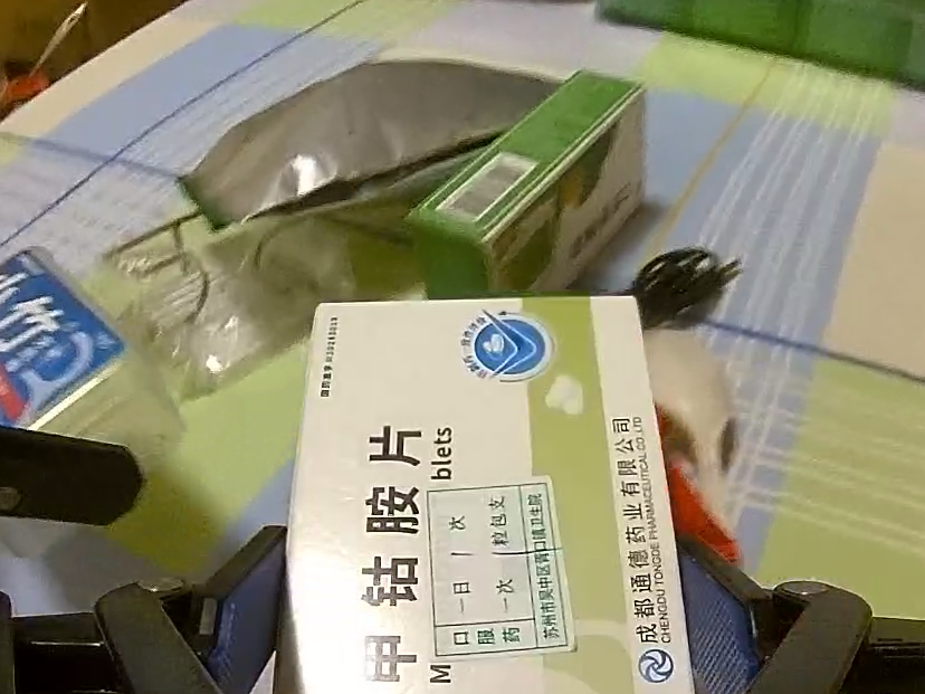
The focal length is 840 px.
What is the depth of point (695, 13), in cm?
47.1
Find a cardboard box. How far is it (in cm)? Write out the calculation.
Position in the image: (479, 564)
Opposite edges: (289, 538), (675, 550)
Span in the image = √((675 − 289)² + (550 − 538)²) = 386 px
Physical span ≈ 6.4 cm
Distance = focal length × physical span ÷ span in the image = 840 × 6.4 ÷ 386 = 13.9 cm
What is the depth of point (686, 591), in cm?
12.7
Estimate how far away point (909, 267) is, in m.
0.317
